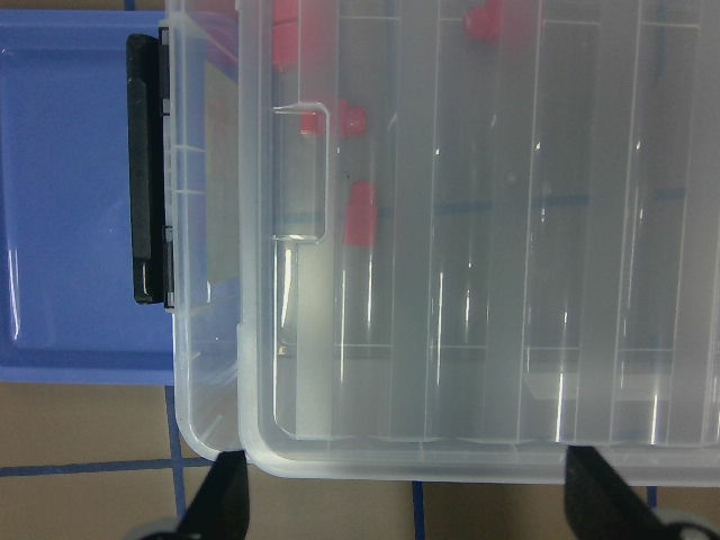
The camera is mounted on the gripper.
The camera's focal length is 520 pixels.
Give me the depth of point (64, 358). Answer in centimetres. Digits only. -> 49.7
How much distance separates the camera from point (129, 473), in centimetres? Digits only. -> 52.1
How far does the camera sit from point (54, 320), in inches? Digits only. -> 19.7
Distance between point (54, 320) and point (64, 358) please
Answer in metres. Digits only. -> 0.038
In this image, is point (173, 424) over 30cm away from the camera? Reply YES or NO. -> YES
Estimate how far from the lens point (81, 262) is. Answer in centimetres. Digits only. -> 49.5
